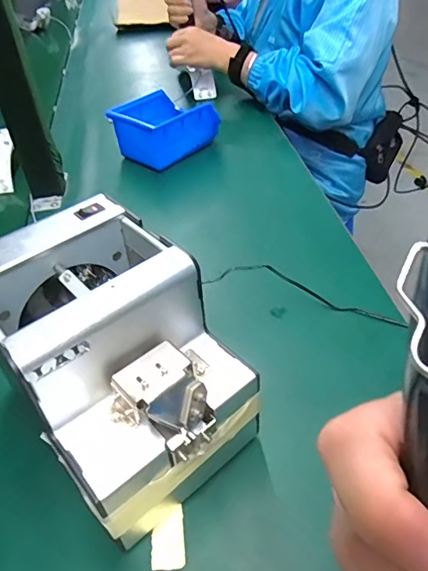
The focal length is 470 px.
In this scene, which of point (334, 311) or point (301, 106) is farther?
point (301, 106)

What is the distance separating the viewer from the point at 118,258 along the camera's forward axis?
1.198 ft

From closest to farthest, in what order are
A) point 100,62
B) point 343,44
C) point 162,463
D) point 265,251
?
point 162,463 < point 265,251 < point 343,44 < point 100,62

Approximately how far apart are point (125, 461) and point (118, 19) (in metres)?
1.39

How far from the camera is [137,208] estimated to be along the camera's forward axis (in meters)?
0.65

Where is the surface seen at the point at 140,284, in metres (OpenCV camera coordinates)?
(-0.045, -0.001, 0.286)

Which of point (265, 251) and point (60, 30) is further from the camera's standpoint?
point (60, 30)

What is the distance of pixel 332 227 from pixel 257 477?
0.33 metres

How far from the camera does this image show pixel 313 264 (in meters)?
0.56

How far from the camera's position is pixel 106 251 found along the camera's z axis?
35.8 cm

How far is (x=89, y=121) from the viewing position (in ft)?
2.66

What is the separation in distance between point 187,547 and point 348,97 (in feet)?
2.34

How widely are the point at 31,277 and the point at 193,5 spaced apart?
2.733 feet

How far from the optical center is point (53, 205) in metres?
0.63

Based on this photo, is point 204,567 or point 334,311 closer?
point 204,567

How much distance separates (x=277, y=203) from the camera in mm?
608

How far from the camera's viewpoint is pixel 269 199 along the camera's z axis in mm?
620

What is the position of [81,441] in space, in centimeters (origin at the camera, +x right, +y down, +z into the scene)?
(-8.0, 9.4, 28.2)

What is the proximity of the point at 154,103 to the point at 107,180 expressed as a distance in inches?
5.91

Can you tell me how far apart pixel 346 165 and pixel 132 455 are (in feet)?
2.76

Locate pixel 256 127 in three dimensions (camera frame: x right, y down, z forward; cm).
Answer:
(7.3, -26.7, 79.0)

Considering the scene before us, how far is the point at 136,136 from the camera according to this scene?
0.66m

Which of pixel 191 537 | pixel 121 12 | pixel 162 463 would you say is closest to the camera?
pixel 162 463
